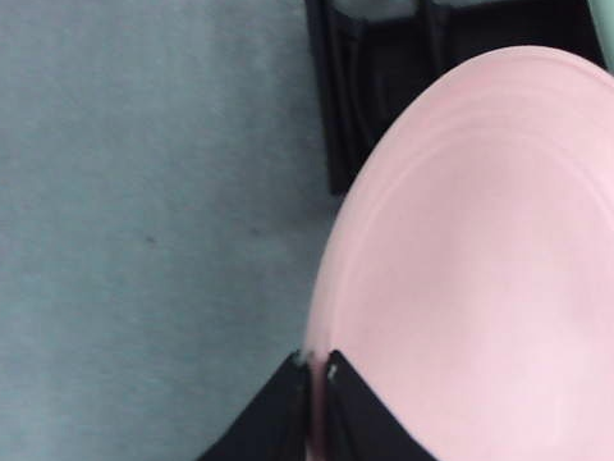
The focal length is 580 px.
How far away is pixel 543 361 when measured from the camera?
18.8 cm

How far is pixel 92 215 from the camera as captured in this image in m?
0.414

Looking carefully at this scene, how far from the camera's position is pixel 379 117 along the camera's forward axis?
1.307 feet

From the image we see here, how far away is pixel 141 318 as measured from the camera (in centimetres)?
39.8

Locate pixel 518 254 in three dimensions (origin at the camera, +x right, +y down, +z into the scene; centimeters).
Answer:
(6.8, 0.8, 18.5)

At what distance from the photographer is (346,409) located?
0.095m

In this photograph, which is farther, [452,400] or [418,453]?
[452,400]

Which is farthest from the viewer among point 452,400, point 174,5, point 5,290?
point 174,5

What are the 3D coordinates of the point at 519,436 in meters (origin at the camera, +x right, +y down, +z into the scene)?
(0.065, 0.063, 0.178)

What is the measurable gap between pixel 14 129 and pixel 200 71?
14.2 cm

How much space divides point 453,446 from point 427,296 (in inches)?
1.64

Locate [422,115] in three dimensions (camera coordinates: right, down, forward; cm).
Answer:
(3.4, -3.4, 16.9)

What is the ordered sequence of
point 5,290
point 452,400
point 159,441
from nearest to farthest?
point 452,400, point 159,441, point 5,290

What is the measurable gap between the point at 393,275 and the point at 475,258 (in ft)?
0.106

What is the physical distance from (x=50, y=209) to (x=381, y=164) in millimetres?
327

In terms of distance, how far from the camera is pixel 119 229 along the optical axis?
1.347 ft

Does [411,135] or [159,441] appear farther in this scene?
[159,441]

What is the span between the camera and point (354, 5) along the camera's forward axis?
0.426 meters

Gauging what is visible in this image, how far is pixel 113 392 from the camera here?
39.0 cm

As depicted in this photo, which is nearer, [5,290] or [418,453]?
[418,453]

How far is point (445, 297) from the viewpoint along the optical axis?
16.7 cm

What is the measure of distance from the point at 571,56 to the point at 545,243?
65 mm

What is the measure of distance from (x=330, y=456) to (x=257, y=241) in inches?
11.79
